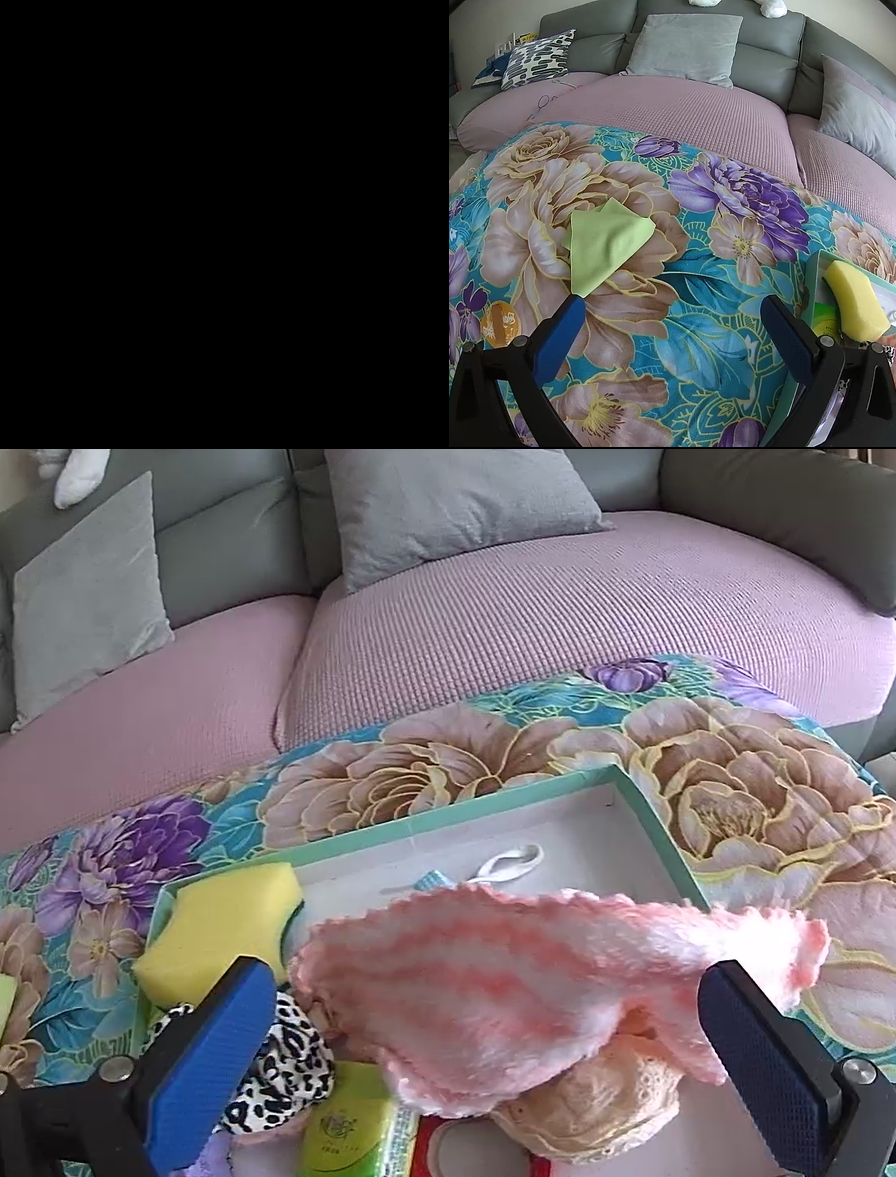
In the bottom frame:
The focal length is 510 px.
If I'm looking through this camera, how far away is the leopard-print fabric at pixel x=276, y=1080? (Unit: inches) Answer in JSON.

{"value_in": 6.7}

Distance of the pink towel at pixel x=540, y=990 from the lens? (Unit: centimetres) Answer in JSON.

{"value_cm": 13.9}

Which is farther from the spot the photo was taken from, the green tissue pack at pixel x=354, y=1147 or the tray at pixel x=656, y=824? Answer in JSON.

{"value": "tray"}

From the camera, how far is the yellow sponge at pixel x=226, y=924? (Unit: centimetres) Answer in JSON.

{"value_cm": 22.7}

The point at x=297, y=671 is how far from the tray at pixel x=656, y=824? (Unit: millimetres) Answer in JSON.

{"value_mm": 489}

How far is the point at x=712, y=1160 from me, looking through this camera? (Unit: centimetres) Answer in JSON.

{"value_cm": 14.8}

